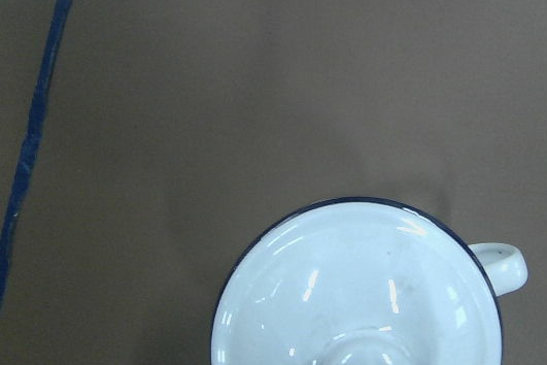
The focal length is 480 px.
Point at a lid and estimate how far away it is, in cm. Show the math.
Position in the image: (361, 296)
Endpoints: (221, 295), (493, 295)
Span in the image = 493 - 221 = 272 px
True span ≈ 10.0 cm
Distance from the camera = focal length × true span / span in the image = 480 × 10.0 / 272 = 17.6 cm
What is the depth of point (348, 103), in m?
0.283
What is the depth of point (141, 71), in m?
0.279
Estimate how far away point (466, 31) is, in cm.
28.7
